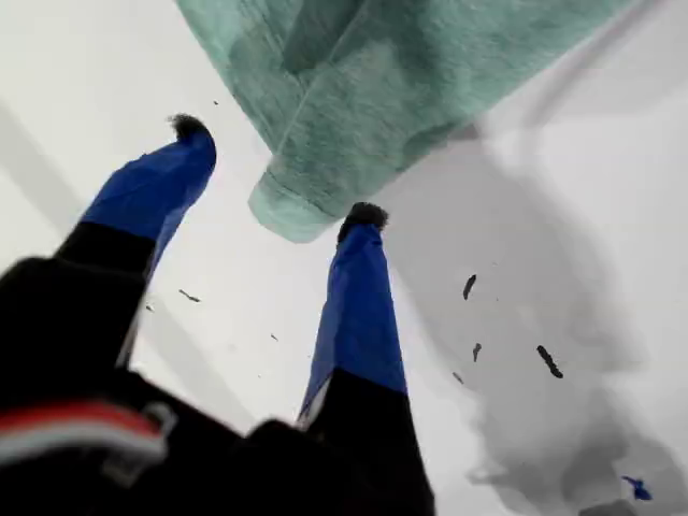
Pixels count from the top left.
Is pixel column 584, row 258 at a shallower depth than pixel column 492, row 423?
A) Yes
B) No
A
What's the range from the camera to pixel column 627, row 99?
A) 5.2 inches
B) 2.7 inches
A
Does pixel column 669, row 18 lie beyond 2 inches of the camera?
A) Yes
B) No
A
